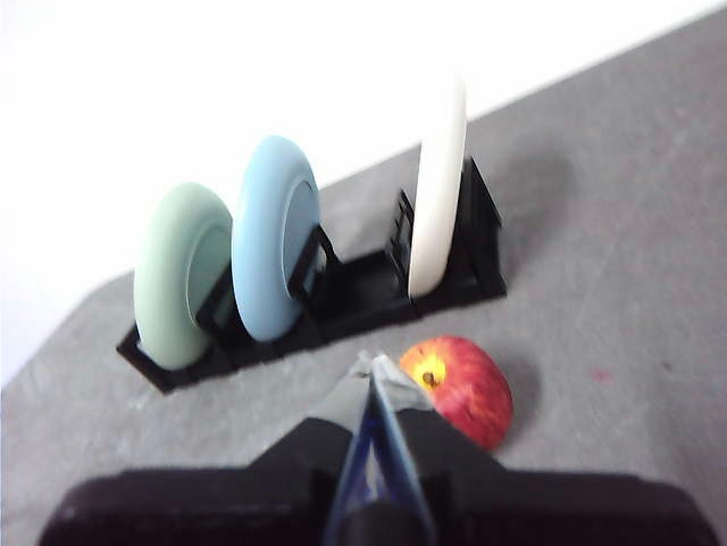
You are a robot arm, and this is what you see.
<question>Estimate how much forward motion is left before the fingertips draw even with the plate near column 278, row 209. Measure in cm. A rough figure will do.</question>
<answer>About 30 centimetres.</answer>
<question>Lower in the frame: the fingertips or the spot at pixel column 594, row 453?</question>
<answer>The spot at pixel column 594, row 453.</answer>
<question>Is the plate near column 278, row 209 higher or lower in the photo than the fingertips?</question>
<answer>Higher.</answer>
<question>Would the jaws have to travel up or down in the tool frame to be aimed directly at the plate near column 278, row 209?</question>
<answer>Down.</answer>
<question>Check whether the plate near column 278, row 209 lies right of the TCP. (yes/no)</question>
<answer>No.</answer>
